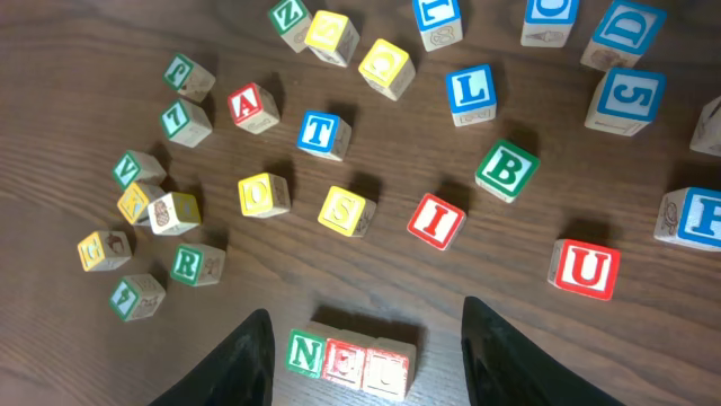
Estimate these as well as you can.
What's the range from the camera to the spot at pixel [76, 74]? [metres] Roughly 0.438 metres from the viewpoint.
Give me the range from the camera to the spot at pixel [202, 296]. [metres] The spot at pixel [202, 296] sits about 0.340 metres away.
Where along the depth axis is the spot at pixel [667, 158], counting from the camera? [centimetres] Somewhere near 23.3 centimetres.
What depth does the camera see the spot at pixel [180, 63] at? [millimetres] About 343 millimetres from the camera.
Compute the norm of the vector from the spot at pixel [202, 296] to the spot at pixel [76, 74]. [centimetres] About 32.6 centimetres apart.
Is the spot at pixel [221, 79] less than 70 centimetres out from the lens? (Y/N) Y.
